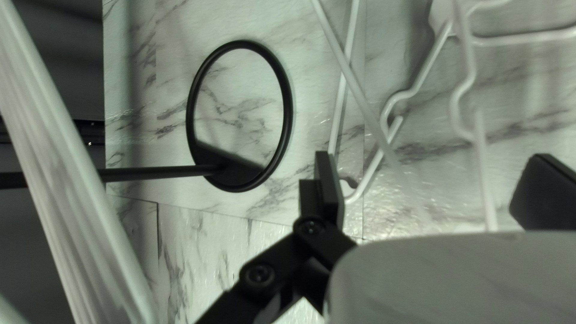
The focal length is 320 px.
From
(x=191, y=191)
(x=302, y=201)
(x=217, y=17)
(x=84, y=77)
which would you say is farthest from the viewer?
(x=84, y=77)

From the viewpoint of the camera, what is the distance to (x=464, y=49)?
0.709 ft

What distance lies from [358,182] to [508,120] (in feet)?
0.360

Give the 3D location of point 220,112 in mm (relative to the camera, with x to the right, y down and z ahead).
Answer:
(-77, -65, 369)

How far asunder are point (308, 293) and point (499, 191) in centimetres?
16.3

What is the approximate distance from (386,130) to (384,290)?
0.196 m

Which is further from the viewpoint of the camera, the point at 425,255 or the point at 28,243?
the point at 28,243

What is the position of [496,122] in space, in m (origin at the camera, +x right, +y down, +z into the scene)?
(0.131, -0.030, 0.210)

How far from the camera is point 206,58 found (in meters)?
0.370

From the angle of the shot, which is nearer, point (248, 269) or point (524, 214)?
point (248, 269)

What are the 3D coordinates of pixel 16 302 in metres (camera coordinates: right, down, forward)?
(-0.452, 0.219, 0.547)

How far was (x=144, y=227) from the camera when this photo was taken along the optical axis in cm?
47.8

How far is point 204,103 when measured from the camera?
1.266 feet

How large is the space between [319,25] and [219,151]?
0.562ft

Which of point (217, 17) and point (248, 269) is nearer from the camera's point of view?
point (248, 269)

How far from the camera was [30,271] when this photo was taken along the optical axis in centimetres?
56.1

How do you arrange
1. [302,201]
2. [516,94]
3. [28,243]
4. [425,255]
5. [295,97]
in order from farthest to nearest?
[28,243] → [295,97] → [516,94] → [302,201] → [425,255]

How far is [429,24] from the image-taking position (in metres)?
0.231

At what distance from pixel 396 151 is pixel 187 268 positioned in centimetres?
30.2

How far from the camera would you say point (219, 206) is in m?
0.377

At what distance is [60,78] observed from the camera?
0.583 m

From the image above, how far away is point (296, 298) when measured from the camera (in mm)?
110

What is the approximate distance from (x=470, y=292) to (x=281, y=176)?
25.4 centimetres
